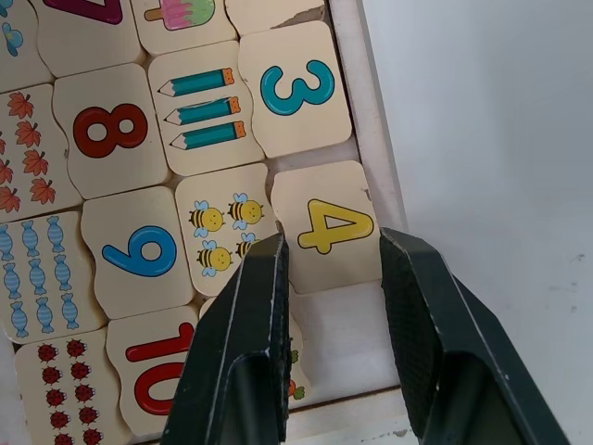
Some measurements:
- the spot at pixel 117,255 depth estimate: 106 millimeters
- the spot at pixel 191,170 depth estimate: 106 millimeters
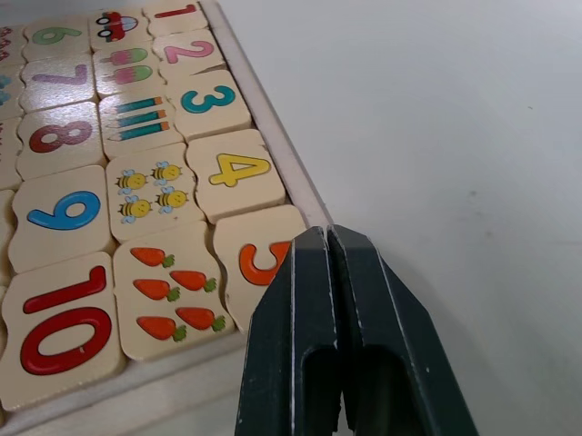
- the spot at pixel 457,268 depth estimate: 108 millimeters
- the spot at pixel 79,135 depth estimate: 131 millimeters
